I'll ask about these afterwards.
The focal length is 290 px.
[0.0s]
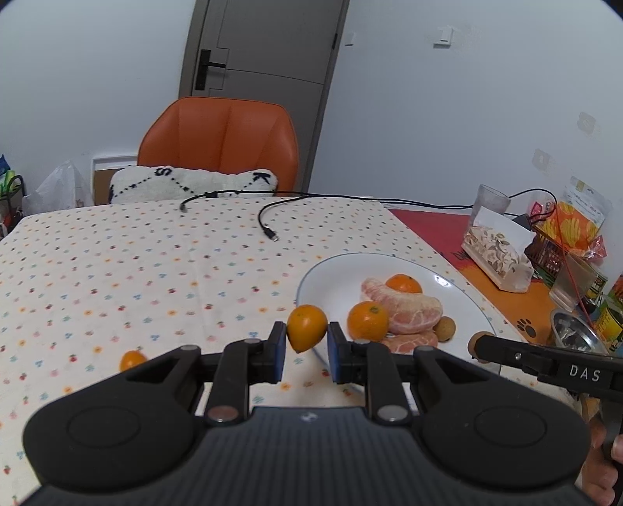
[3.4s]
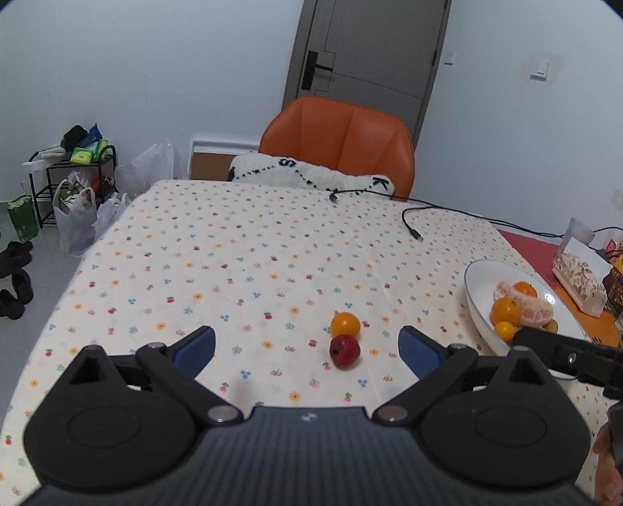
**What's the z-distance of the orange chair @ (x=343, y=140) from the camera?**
869 mm

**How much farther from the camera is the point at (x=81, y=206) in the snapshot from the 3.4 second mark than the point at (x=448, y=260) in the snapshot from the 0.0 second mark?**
662 mm

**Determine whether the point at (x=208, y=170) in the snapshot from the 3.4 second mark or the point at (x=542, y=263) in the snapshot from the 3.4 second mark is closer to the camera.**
The point at (x=542, y=263) in the snapshot from the 3.4 second mark

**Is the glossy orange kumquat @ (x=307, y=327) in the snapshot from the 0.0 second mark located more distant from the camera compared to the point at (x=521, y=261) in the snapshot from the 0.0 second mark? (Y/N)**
N

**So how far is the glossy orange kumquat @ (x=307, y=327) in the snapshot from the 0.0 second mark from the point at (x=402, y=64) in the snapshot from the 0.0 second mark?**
1352 mm

